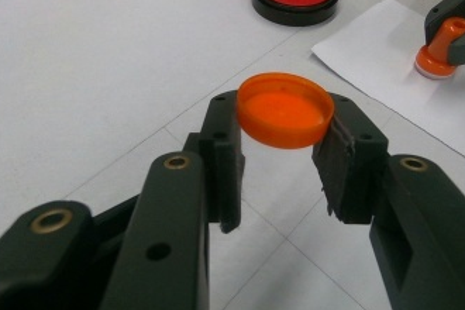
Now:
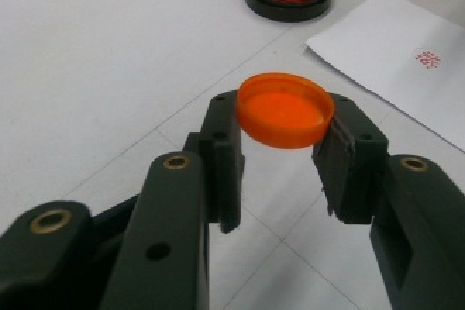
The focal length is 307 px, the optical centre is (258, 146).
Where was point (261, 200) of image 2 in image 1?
[266, 199]
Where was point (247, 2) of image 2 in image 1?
[254, 5]
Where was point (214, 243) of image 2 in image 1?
[216, 241]
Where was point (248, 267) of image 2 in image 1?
[253, 263]
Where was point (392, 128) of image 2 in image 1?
[393, 132]
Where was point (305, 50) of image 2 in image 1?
[310, 55]
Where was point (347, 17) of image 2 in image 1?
[351, 23]
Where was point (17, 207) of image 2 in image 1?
[27, 200]
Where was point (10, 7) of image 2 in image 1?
[23, 6]
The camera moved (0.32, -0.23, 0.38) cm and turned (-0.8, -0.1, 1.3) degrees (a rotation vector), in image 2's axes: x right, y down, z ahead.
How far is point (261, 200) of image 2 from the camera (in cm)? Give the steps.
Match in image 1: (266, 199)
Lens distortion: small
With the camera's turn undone = (266, 199) rotated by (0.8, 0.1, -1.3) degrees = (268, 194)
Disparity in x = 268 - 261 = 7 px, too small to triangulate
Depth by eye ≈ 14.9 cm
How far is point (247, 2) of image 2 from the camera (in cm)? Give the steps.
Match in image 1: (254, 5)
Lens distortion: small
With the camera's turn undone = (254, 5) rotated by (0.8, 0.1, -1.3) degrees = (251, 0)
Disparity in x = 251 - 247 = 4 px, too small to triangulate
Depth by eye ≈ 23.3 cm
